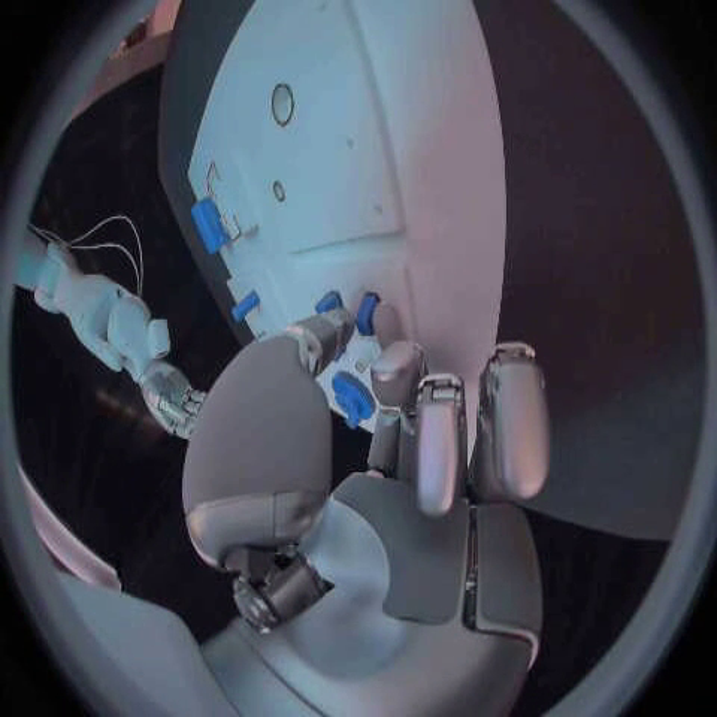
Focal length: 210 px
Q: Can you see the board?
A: yep
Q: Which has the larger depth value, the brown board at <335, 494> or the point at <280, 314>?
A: I can't find the brown board in this picture.
